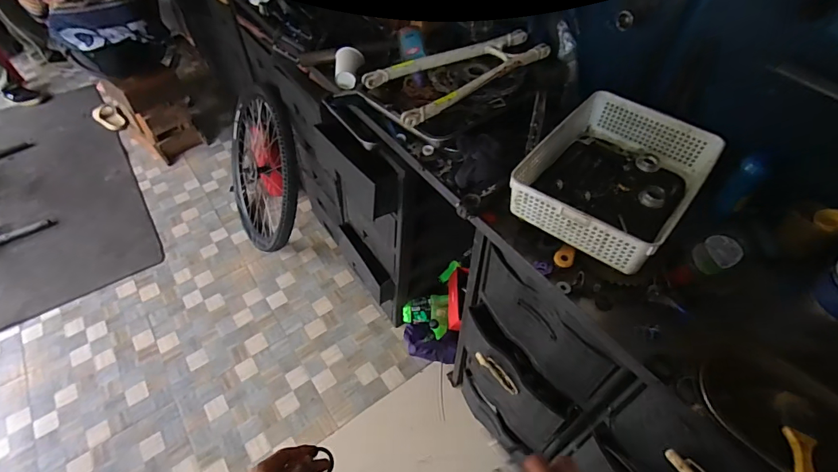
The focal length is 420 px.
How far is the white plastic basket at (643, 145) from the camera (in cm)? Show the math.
Opposite edges: (545, 136), (684, 213)
Physical size ≈ 28.4 cm
Size in the image = sqrt((684 - 545)^2 + (213 - 136)^2) = 159 px
Distance = focal length * physical size / size in the image = 420 * 28.4 / 159 = 75.0 cm
